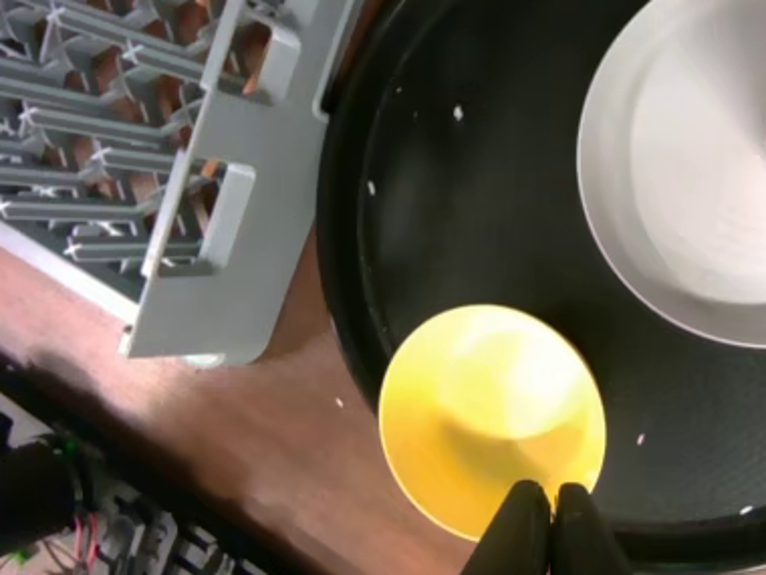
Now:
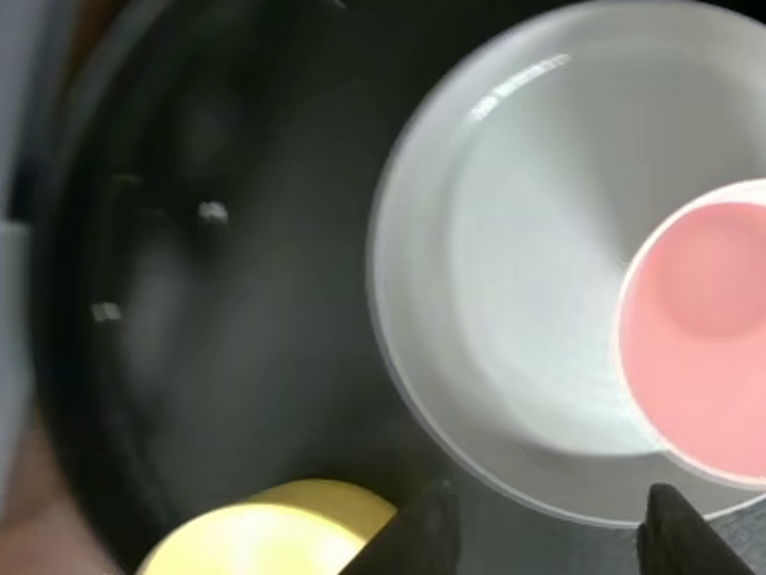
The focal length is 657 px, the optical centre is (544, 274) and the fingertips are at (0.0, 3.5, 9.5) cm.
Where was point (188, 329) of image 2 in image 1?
[430, 208]
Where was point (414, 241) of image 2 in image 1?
[606, 131]
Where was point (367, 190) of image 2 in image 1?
[577, 102]
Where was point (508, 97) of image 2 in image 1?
[678, 29]
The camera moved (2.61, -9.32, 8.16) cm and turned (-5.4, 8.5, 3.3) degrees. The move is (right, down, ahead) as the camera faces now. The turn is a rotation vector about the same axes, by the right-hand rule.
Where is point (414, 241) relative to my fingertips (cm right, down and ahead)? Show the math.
Same point in image 1: (606, 131)
Lens distortion: small
With the camera's turn undone = (606, 131) rotated by (5.4, -8.5, -3.3) degrees = (498, 64)
Shift in y = 64 - 241 = -177 px
Pixels from centre = 64 - 274 = -210 px
Depth = (focal length × move down - pixels from centre × move ahead) / shift = (657 × (-9.32) - (-210) × 8.16) / (-177) = (-6123.24 - (-1713.6)) / (-177) = -4409.64 / (-177) = 24.9 cm
Right of the camera = (x - centre x) × depth / focal length = (414 - 544) × 24.9 / 657 = -4.9 cm
Down from the camera = (y - centre y) × depth / focal length = (241 - 274) × 24.9 / 657 = -1.3 cm
Offset = (right, down, depth) - fingertips = (-4.9, -1.3, 24.9) - (0.0, 3.5, 9.5) = (-4.9, -4.8, 15.4) cm
Would the fingertips close on that exact spot? no
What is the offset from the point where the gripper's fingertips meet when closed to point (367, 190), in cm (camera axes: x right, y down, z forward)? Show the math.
Same point in image 1: (577, 102)
Lens distortion: small
With the camera's turn undone = (577, 102) rotated by (5.4, -8.5, -3.3) degrees = (467, 34)
Shift in y = 34 - 190 = -156 px
Pixels from centre = 34 - 274 = -240 px
Depth = (focal length × move down - pixels from centre × move ahead) / shift = (657 × (-9.32) - (-240) × 8.16) / (-156) = (-6123.24 - (-1958.4)) / (-156) = -4164.84 / (-156) = 26.7 cm
Right of the camera = (x - centre x) × depth / focal length = (367 - 544) × 26.7 / 657 = -7.2 cm
Down from the camera = (y - centre y) × depth / focal length = (190 - 274) × 26.7 / 657 = -3.4 cm
Offset = (right, down, depth) - fingertips = (-7.2, -3.4, 26.7) - (0.0, 3.5, 9.5) = (-7.2, -6.9, 17.2) cm
Would the fingertips close on that exact spot? no
